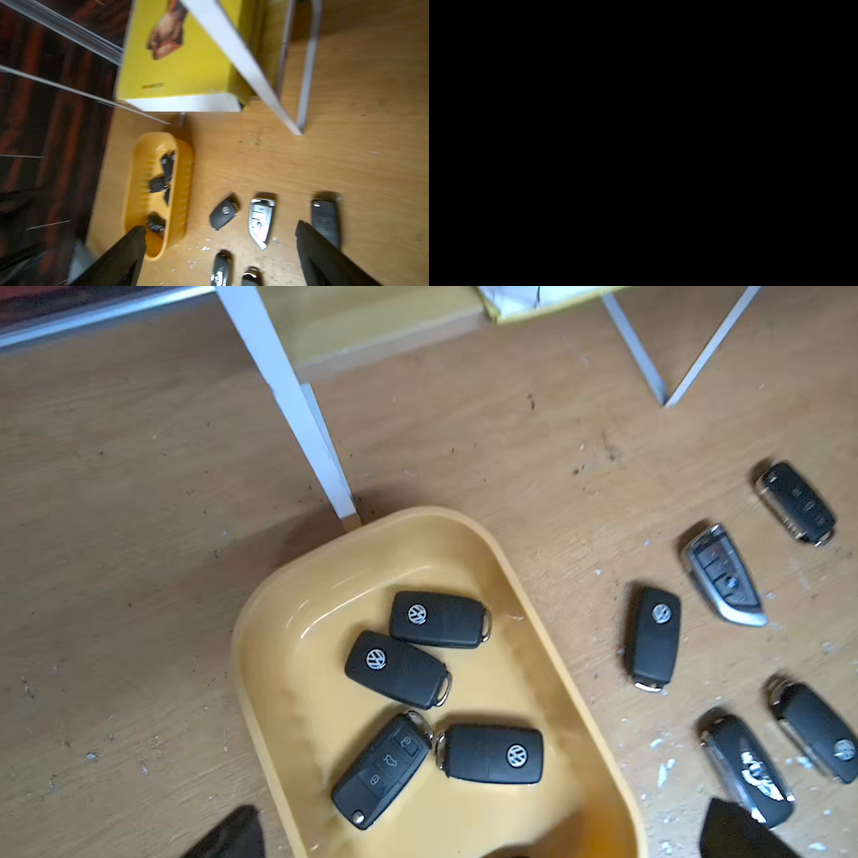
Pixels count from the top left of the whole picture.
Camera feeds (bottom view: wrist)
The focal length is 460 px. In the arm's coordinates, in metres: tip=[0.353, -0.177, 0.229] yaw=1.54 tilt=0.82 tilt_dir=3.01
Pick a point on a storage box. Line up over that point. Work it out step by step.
Storage box: pixel (262, 607)
Spot straight below the gripper: (444, 769)
Gap right in the picture ≈ -0.111 m
Gap up in the picture ≈ 0.085 m
Picture right, in the arm's axes = (cos(yaw), sin(yaw)) = (cos(1.54), sin(1.54)) = (0.031, 1.000)
Picture up, in the arm's axes = (-sin(yaw), cos(yaw)) = (-1.000, 0.031)
Move = gap right * picture right + gap up * picture up = -0.111 * (0.031, 1.000) + 0.085 * (-1.000, 0.031) = (-0.088, -0.108) m
New position = tip + move = (0.353, -0.177) + (-0.088, -0.108) = (0.265, -0.285) m
Distance to move = sqrt((-0.088)^2 + (-0.108)^2) = 0.139 m
Lined up before moving (within 0.02 m)? 0.139 >= 0.02, so no
